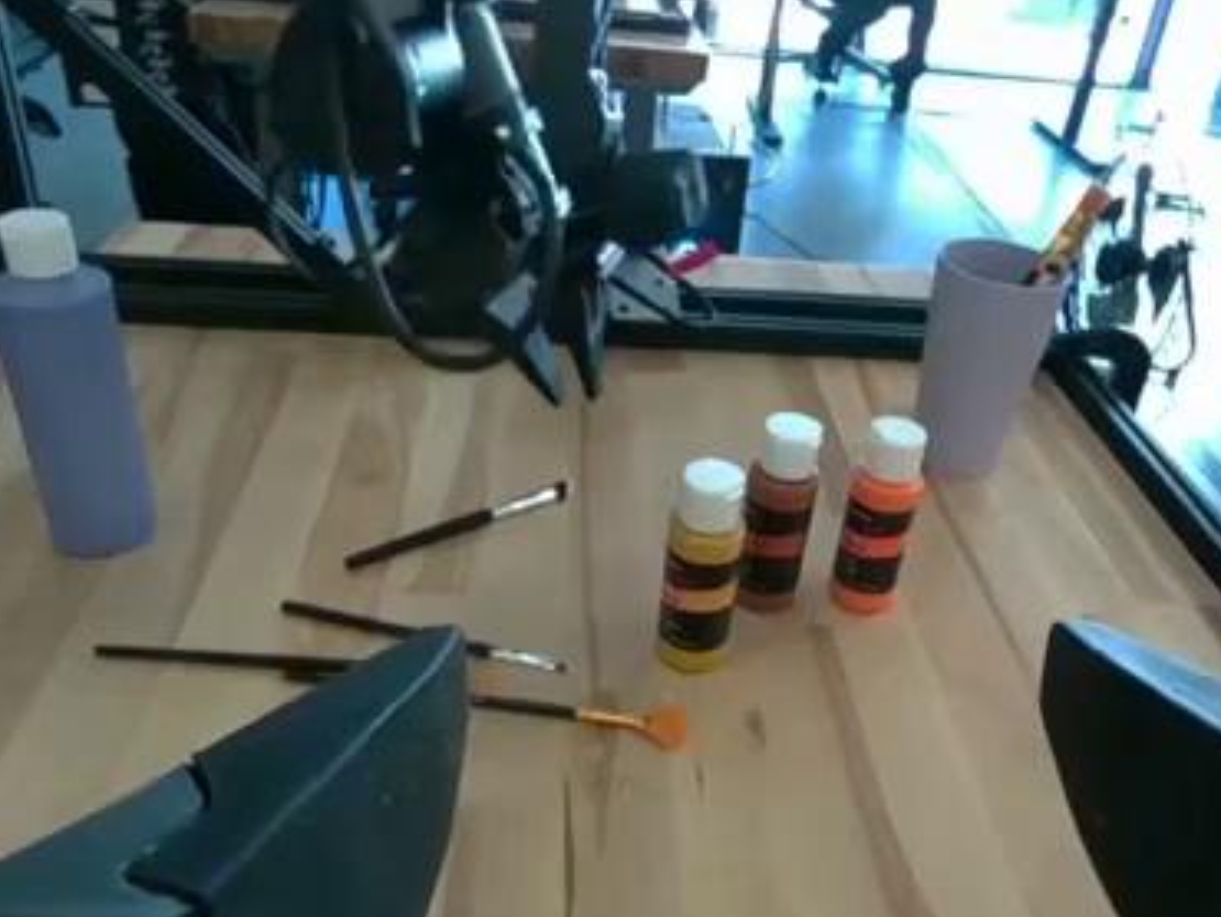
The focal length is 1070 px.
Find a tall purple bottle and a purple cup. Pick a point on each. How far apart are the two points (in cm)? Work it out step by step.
Tall purple bottle: at (51, 291), depth ≈ 45.6 cm
Purple cup: at (991, 311), depth ≈ 60.6 cm
Gap across the image ≈ 44.6 cm
Depth gap = 60.6 - 45.6 = 15.0 cm
Total distance = √(gap across the image² + depth gap²) = √(44.6² + 15.0²) = 47.1 cm
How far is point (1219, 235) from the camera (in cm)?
382.3
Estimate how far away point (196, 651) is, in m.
0.474
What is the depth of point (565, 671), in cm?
48.9
